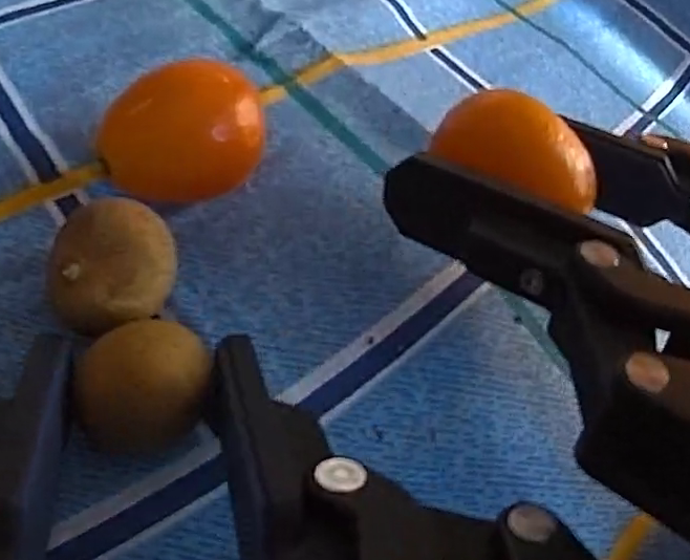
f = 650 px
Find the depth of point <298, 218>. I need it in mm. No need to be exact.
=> It's roughly 161 millimetres from the lens.
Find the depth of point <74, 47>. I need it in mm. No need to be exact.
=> It's roughly 175 millimetres from the lens.
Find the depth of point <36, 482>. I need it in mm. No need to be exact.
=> It's roughly 77 millimetres from the lens.
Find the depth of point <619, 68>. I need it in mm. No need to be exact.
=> It's roughly 281 millimetres from the lens.
